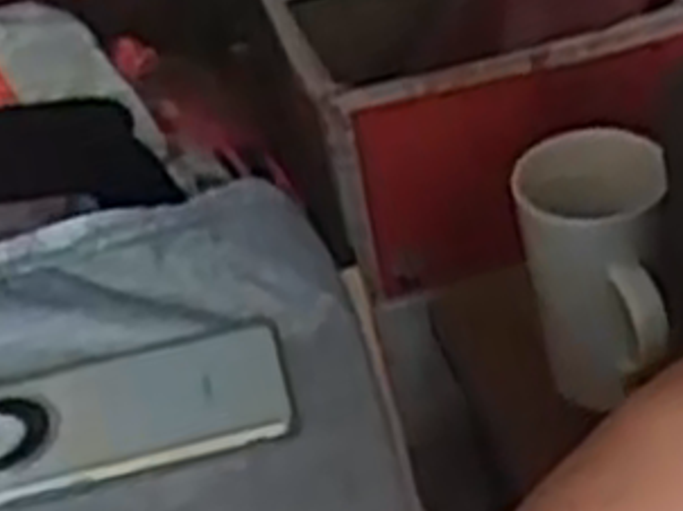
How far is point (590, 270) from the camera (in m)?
0.933
